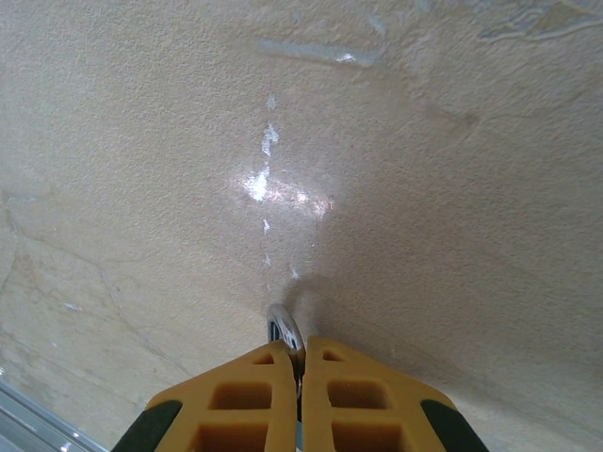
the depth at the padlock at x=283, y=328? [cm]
9.3 cm
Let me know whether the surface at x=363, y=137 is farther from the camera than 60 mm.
yes
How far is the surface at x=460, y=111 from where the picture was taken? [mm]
65 mm
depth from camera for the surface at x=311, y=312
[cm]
9.8 cm
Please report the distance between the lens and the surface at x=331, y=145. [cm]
7.7 cm
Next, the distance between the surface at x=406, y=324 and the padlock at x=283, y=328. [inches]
1.2 in
